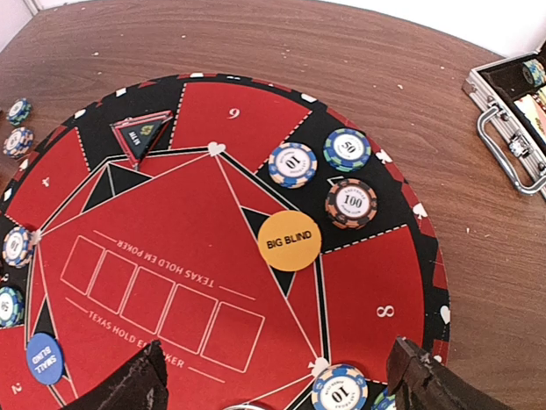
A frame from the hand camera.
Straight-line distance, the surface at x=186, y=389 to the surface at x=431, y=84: 16 in.
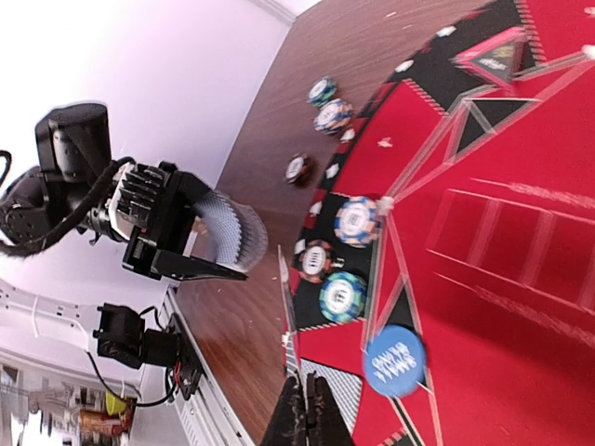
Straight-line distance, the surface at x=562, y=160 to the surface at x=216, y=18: 29 in.
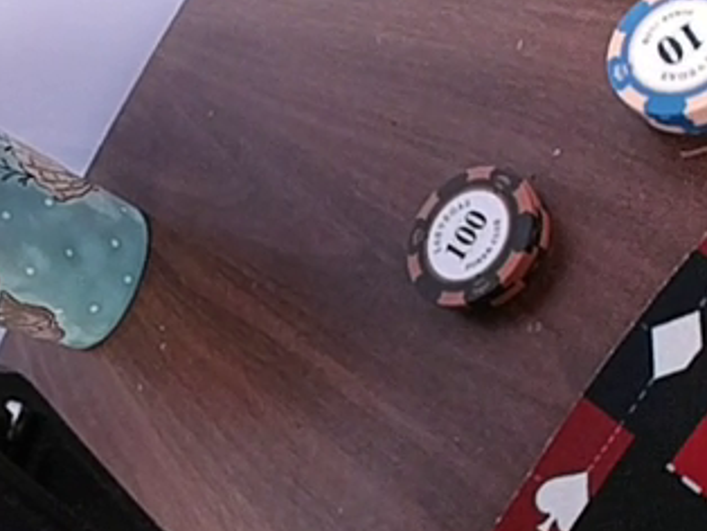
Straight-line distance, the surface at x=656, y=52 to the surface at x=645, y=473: 4 in.
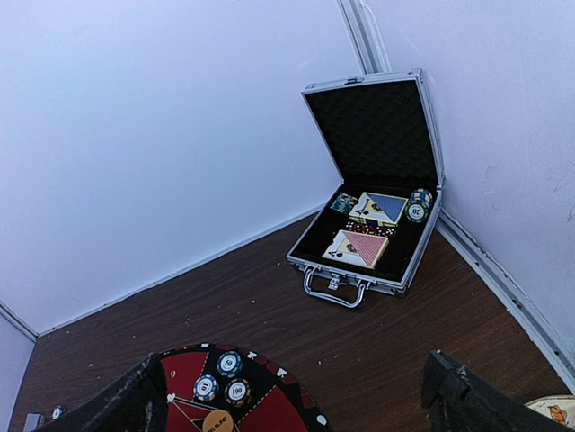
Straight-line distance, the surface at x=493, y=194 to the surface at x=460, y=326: 7 in.
